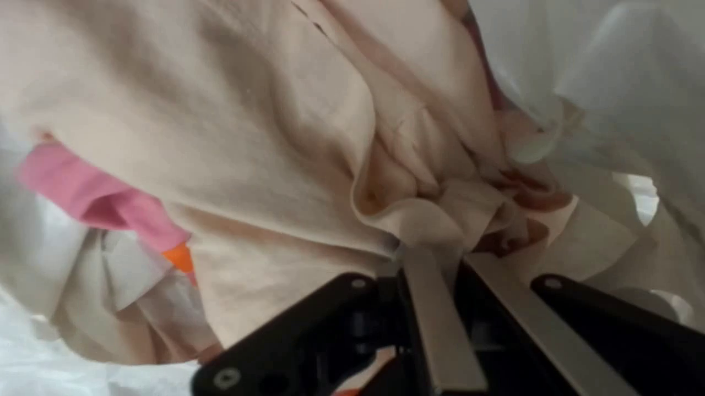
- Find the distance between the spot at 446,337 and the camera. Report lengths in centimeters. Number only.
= 8.8
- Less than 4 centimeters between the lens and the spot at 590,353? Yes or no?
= No
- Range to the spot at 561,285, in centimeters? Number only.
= 12.0
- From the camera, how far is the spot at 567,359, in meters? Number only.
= 0.081
